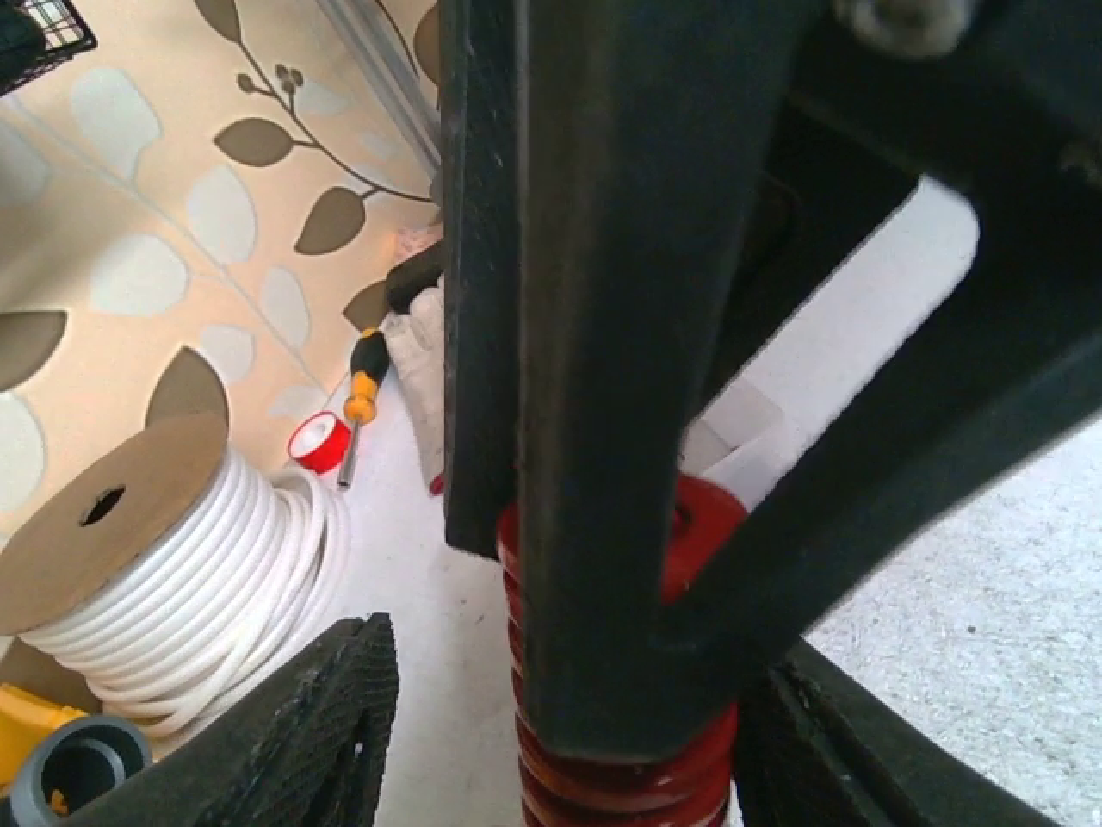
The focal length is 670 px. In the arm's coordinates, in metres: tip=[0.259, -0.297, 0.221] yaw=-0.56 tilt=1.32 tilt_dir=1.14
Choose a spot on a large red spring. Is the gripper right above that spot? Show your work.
Large red spring: pixel (682, 791)
Going straight down, the gripper lands at: (566, 658)
Gap right in the image ≈ 0.015 m
Gap up in the image ≈ -0.020 m
Image right, in the arm's axes = (cos(yaw), sin(yaw)) = (cos(-0.56), sin(-0.56)) = (0.847, -0.531)
Image up, in the arm's axes = (-sin(yaw), cos(yaw)) = (0.531, 0.847)
Move = gap right × image right + gap up × image up = 0.015 × (0.847, -0.531) + (-0.020) × (0.531, 0.847) = (0.002, -0.025) m
New position = tip + move = (0.259, -0.297) + (0.002, -0.025) = (0.261, -0.322) m
Length of the move = √(0.002² + (-0.025)²) = 0.025 m
Lined up (within 0.02 m)? 0.025 ≥ 0.02, so no
